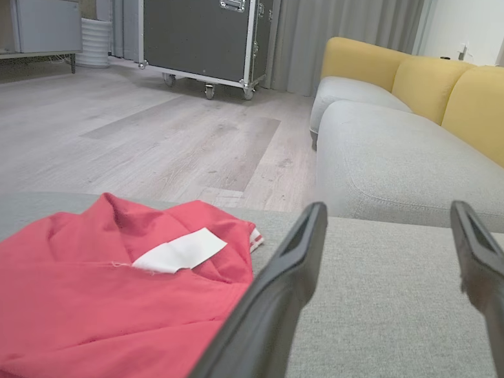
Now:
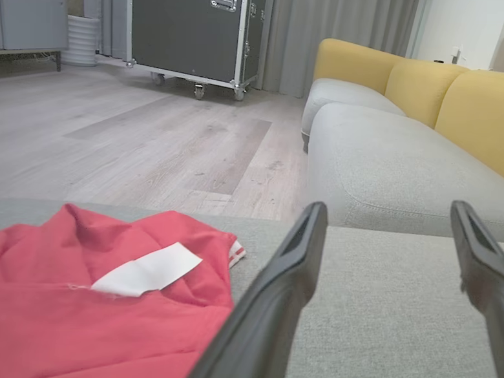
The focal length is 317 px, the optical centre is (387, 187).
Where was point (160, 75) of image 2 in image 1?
[171, 76]
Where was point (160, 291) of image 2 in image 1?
[191, 270]
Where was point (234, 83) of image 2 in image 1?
[243, 83]
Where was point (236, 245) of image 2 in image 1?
[255, 232]
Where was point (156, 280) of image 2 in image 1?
[187, 260]
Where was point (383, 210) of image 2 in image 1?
[391, 203]
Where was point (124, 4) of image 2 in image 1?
[135, 6]
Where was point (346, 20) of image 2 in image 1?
[353, 18]
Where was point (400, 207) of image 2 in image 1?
[407, 201]
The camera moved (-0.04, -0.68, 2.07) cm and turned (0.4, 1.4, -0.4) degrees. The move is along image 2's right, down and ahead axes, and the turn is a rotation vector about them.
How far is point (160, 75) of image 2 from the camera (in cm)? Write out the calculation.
Same point in image 1: (171, 76)
Lens distortion: too large to triangulate
Depth ≈ 228.8 cm
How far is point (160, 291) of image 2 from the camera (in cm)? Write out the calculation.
Same point in image 1: (191, 270)
Lens distortion: too large to triangulate
Depth ≈ 19.4 cm
